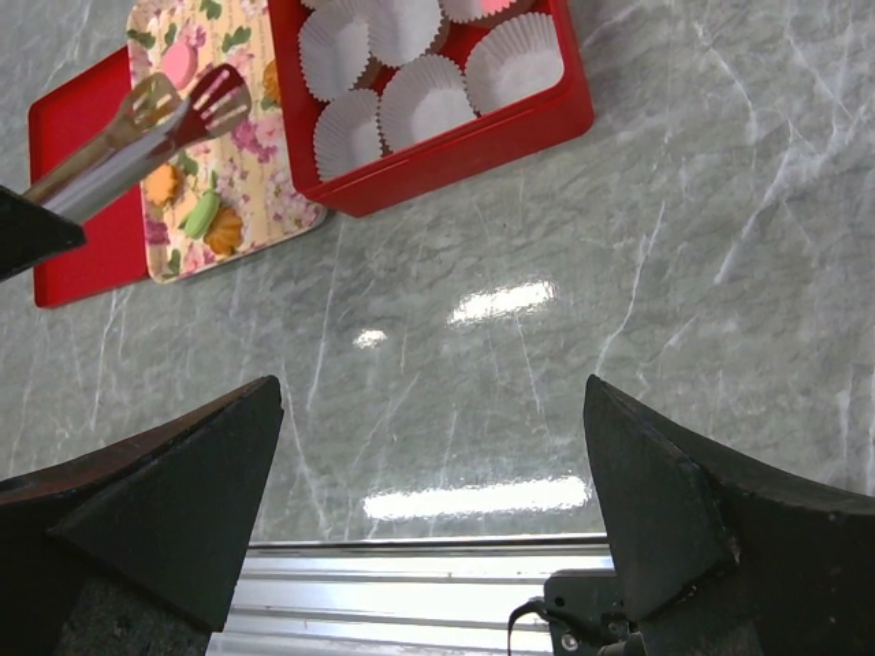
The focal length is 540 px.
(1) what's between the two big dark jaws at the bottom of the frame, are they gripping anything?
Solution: Nothing, they're open and empty
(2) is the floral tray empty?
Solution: No, there are several small colourful pieces on it.
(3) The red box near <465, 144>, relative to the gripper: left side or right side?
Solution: Right.
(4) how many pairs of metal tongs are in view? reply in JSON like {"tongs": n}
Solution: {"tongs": 1}
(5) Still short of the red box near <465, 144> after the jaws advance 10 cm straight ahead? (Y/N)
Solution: Y.
